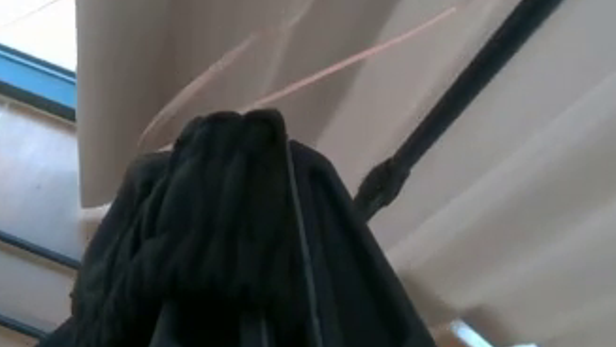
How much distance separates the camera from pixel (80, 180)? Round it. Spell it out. Four feet
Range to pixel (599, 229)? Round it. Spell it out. Three feet
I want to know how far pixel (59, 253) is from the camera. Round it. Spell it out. Four feet
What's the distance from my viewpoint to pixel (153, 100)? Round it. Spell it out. Three feet
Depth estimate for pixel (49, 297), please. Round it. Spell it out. Four feet
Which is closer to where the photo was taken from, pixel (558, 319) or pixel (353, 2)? Pixel (353, 2)
